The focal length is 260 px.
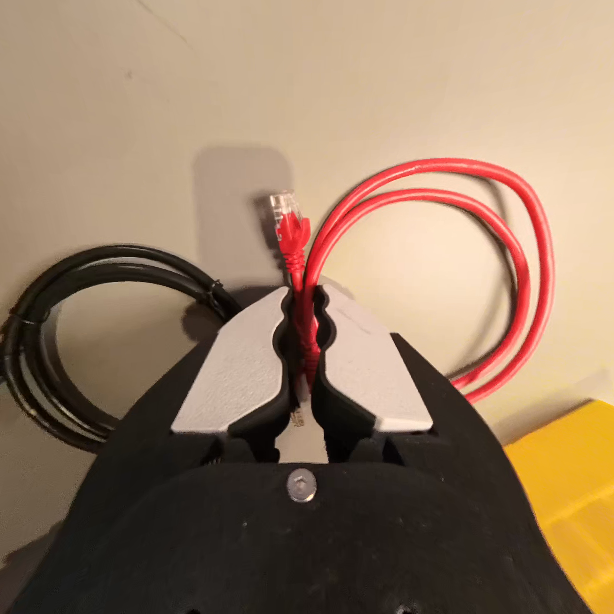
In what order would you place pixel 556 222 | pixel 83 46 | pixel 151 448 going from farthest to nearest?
pixel 556 222 → pixel 83 46 → pixel 151 448

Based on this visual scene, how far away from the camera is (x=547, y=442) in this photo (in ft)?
0.588

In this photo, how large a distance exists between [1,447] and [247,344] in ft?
0.628

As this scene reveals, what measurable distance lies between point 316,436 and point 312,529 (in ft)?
0.464

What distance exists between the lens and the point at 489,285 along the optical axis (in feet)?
0.519

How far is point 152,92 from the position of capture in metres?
0.118

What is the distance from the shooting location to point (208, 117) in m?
0.122

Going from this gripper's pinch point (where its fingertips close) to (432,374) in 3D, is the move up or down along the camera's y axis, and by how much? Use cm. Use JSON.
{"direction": "down", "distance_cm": 2.9}

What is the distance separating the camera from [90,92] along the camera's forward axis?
11.6 cm

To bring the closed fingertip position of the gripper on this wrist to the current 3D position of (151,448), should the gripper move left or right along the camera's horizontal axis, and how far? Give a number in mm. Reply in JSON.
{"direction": "left", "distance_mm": 35}

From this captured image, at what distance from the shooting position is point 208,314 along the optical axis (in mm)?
147

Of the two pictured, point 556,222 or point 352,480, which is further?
point 556,222

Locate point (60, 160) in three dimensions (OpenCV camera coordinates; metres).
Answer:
(-0.116, -0.069, 0.121)

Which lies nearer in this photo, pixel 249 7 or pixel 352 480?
pixel 352 480

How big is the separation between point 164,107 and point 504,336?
231mm

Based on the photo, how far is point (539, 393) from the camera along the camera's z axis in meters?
0.184

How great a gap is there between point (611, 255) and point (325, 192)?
183 millimetres

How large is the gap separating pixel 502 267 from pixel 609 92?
0.324 feet

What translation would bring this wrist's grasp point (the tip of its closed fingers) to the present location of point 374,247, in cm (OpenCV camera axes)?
(4.0, -2.5, 0.2)

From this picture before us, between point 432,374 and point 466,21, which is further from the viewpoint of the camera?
point 466,21

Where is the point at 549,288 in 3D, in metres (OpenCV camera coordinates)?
(0.143, -0.011, 0.152)

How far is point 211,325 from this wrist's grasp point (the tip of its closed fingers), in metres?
0.058

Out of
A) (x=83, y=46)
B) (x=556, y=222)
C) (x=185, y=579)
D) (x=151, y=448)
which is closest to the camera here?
(x=185, y=579)

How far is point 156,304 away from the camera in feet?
0.470

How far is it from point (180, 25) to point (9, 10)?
0.221 ft

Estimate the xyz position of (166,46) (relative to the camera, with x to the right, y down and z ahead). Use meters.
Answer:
(-0.062, -0.115, 0.114)

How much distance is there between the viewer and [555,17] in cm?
12.3
